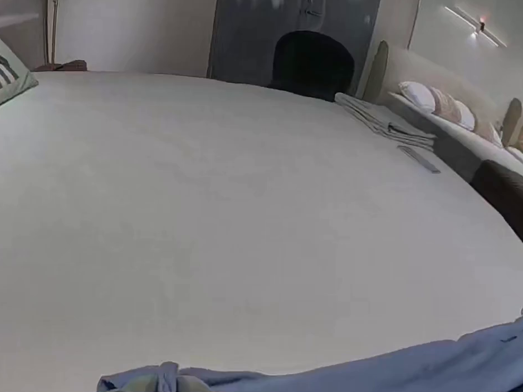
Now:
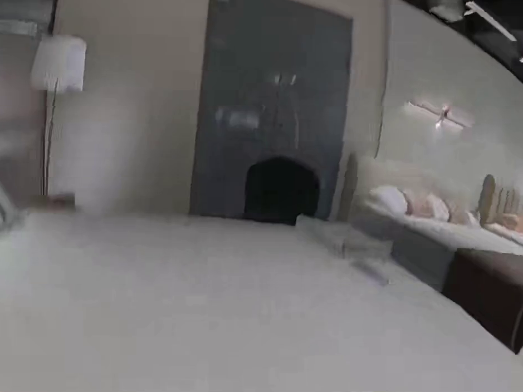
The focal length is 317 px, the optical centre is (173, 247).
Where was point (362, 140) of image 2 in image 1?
[394, 29]
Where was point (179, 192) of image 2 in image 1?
[197, 61]
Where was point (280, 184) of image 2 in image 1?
[311, 60]
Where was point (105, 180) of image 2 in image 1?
[116, 51]
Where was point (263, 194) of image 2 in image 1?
[294, 65]
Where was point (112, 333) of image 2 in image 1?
[171, 189]
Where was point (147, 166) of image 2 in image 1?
[162, 36]
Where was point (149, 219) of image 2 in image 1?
[179, 80]
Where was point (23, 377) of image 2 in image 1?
[70, 246]
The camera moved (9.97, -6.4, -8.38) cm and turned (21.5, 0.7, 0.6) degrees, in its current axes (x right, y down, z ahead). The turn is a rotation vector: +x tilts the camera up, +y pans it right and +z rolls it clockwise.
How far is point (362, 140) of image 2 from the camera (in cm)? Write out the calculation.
Match in image 1: (394, 29)
Lens distortion: too large to triangulate
Estimated depth: about 269.8 cm
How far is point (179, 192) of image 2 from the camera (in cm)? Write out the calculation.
Match in image 1: (197, 61)
Lens distortion: too large to triangulate
Estimated depth: about 285.5 cm
